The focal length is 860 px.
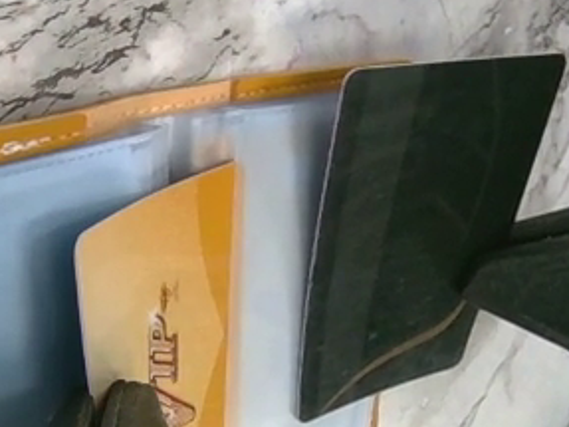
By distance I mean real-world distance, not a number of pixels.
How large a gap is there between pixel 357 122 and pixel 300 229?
2.7cm

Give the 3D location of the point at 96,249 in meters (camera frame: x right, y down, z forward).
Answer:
(-0.030, 0.006, 0.132)

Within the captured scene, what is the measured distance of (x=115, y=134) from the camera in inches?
5.88

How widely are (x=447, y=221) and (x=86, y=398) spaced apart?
10.4 centimetres

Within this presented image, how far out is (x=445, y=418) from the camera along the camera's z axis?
0.942 feet

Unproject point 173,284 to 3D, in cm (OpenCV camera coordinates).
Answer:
(-2.0, 1.3, 15.3)

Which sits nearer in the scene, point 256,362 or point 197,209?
point 197,209

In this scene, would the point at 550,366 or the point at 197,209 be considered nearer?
the point at 197,209

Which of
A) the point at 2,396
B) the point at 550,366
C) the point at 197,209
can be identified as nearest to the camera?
the point at 2,396

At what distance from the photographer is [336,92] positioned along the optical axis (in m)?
0.193

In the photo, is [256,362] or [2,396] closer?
[2,396]

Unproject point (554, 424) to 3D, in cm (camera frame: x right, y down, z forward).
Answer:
(10.8, 8.6, 36.4)

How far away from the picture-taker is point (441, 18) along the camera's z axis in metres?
0.226

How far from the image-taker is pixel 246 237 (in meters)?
0.176

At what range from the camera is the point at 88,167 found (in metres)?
0.136

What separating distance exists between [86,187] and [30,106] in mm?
17

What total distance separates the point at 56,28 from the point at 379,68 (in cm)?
6.3

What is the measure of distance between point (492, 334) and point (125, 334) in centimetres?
18.2

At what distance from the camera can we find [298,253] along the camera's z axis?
188 millimetres

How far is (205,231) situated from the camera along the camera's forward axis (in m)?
0.159

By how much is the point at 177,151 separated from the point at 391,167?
49mm

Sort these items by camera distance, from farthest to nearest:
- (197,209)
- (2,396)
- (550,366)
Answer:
(550,366)
(197,209)
(2,396)

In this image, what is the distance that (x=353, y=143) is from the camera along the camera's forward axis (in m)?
0.175
